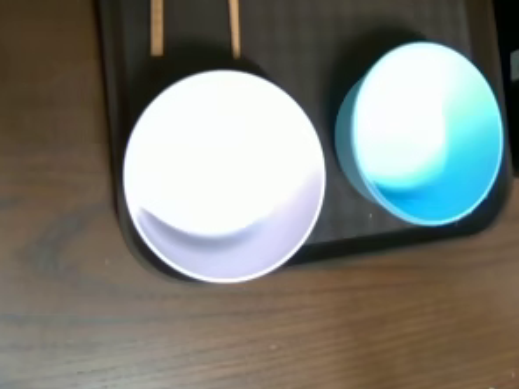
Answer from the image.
> would the white bowl at column 223, row 177 be more than 0.077 m across
Answer in JSON.
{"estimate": true}
> Along the viewing direction, how far away is the white bowl at column 223, row 177, in metres? Answer in JSON.
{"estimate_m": 0.364}
